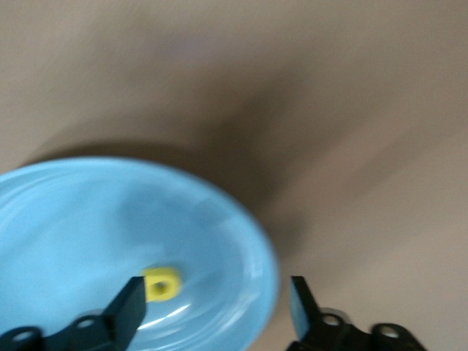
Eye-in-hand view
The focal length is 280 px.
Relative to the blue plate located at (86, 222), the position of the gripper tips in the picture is lower.
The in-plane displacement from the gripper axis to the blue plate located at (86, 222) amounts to 8.0 cm to the left and 3.5 cm up.
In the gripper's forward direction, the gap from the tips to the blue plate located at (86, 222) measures 0.8 cm.
